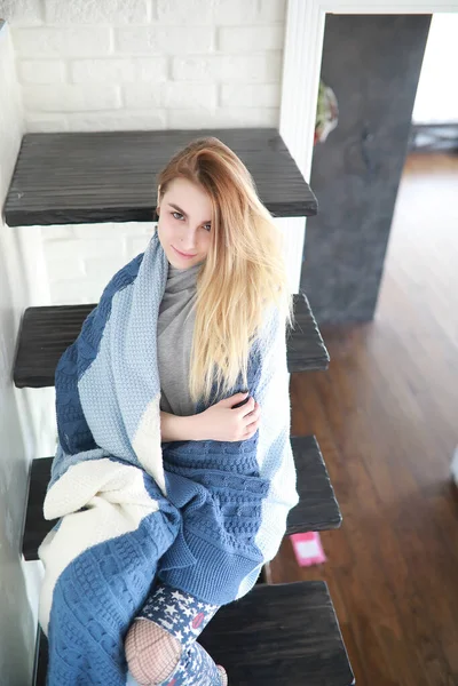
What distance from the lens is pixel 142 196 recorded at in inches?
52.0

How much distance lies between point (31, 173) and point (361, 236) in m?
1.96

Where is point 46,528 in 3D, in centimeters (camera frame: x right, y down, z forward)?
(-36, 37, 137)

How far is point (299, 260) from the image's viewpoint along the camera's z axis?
71.2 inches

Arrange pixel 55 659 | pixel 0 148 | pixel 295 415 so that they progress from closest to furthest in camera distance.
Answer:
pixel 55 659 → pixel 0 148 → pixel 295 415

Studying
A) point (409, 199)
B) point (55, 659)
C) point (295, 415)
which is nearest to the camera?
point (55, 659)

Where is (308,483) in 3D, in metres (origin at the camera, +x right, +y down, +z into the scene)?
(0.17, 0.31, 1.50)

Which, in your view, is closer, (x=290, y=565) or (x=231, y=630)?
(x=231, y=630)

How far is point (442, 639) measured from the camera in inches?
76.6

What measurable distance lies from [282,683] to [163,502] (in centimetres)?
51

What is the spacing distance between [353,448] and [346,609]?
683mm

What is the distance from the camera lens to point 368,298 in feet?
10.7

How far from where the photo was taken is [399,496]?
2.38 m

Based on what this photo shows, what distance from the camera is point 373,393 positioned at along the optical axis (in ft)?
9.33

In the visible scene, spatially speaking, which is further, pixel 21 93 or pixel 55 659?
pixel 21 93

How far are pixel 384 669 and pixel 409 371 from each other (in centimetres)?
139

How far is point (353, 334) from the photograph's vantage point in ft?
10.6

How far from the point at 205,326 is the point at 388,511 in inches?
57.0

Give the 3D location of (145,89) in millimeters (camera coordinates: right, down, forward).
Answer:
(-188, -575, 1556)

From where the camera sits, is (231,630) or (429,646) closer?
(231,630)

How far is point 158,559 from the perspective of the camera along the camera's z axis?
44.2 inches

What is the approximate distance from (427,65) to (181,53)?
4.18 m

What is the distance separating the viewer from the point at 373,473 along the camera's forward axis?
97.2 inches
